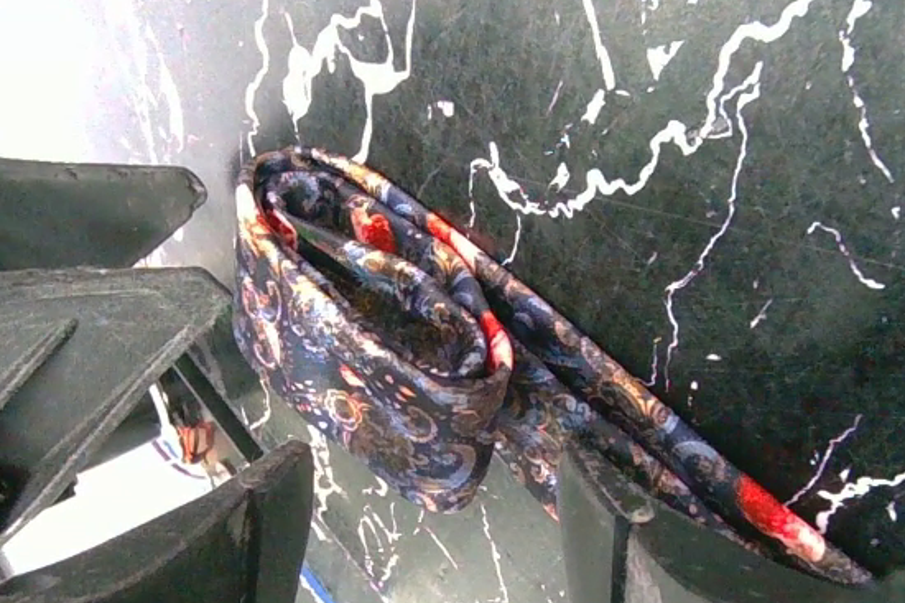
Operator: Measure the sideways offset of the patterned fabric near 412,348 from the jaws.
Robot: left by 4 millimetres
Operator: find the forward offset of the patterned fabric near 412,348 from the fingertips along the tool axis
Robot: 15 millimetres
